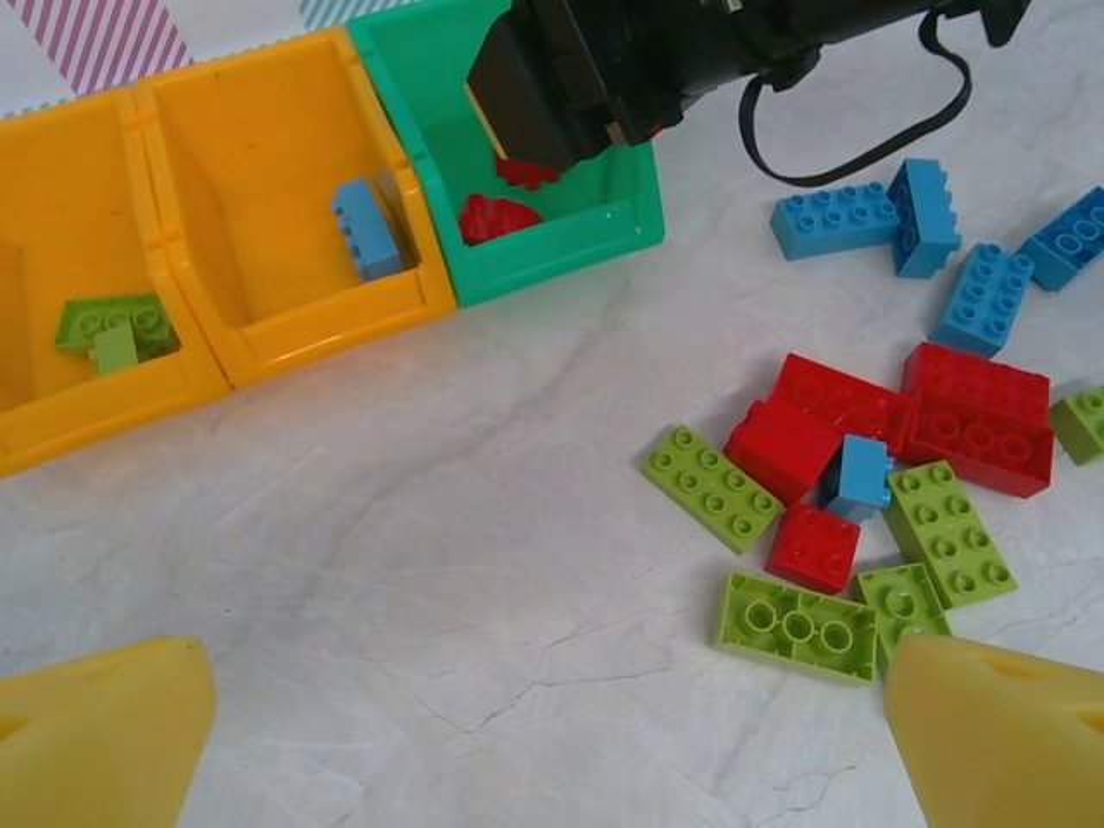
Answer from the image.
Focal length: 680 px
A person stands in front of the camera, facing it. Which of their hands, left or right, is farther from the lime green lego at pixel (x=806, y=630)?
right
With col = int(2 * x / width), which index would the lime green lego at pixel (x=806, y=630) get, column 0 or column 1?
column 1
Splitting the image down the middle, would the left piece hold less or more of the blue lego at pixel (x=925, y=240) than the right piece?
less
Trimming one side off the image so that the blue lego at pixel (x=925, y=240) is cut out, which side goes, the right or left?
right
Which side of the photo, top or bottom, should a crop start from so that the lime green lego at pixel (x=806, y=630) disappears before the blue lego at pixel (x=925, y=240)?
bottom
